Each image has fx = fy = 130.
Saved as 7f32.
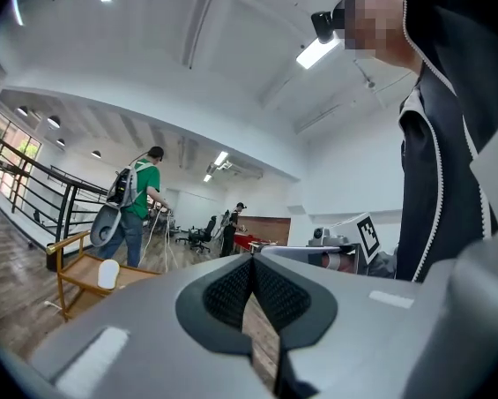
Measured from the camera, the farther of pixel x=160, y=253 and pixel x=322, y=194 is pixel x=160, y=253.
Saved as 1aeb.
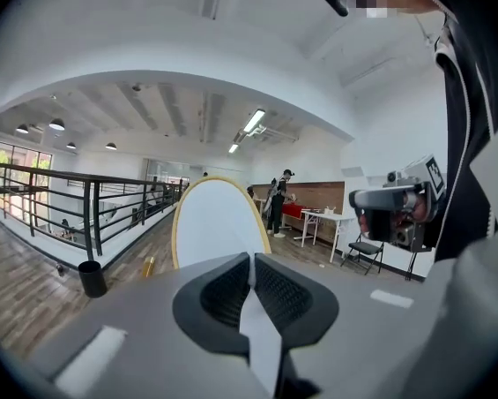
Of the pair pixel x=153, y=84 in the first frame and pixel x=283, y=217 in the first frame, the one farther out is pixel x=283, y=217 in the first frame.
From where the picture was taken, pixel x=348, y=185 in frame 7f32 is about 1.75 m away.
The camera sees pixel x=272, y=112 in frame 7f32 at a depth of 2.25 m.
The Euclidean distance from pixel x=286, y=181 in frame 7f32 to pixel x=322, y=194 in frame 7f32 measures 1.17 m.
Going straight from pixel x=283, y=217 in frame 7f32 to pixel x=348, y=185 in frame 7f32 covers 1.59 m.
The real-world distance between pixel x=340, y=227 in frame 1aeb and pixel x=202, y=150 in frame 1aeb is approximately 6.00 m.
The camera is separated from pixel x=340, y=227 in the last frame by 1.98 m.
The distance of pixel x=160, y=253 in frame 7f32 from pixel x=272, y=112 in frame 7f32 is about 3.83 m.
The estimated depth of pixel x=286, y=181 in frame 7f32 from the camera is 3.19 m.
